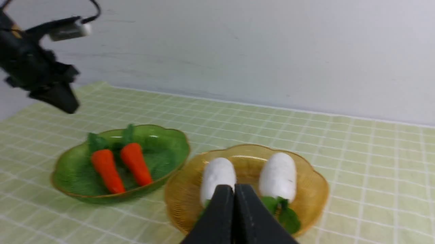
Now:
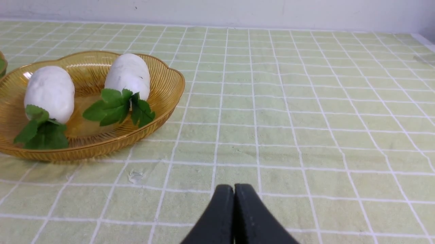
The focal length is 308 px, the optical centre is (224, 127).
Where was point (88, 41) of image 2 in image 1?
[245, 125]
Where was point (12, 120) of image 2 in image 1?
[190, 199]
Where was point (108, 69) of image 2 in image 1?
[262, 163]
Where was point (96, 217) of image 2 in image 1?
out of view
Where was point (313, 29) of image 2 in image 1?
out of view
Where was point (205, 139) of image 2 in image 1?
out of view
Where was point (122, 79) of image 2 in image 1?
[276, 183]
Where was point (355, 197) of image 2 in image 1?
out of view
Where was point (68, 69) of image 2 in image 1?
[232, 159]
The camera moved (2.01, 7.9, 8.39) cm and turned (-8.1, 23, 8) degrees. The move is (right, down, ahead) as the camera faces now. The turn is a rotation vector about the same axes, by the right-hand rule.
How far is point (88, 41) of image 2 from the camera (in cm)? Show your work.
Match in image 1: (245, 125)
Lens distortion: small
Without the rotation = (245, 125) rotated by (8.1, -23, -8) degrees = (113, 85)
Shift in y = 85 - 41 = 44 px
Pixels from centre = 85 - 127 = -42 px
Depth = (focal length * move down - pixels from centre * move ahead) / shift = (308 * 7.9 - (-42) * 8.39) / 44 = (2433.2 - (-352.38)) / 44 = 2785.58 / 44 = 63.3 cm
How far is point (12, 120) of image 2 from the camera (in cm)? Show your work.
Match in image 1: (190, 199)
Lens distortion: small
Without the rotation = (190, 199) rotated by (8.1, -23, -8) degrees = (63, 174)
Shift in y = 174 - 120 = 54 px
Pixels from centre = 174 - 127 = 47 px
Depth = (focal length * move down - pixels from centre * move ahead) / shift = (308 * 7.9 - 47 * 8.39) / 54 = (2433.2 - 394.33) / 54 = 2038.87 / 54 = 37.8 cm
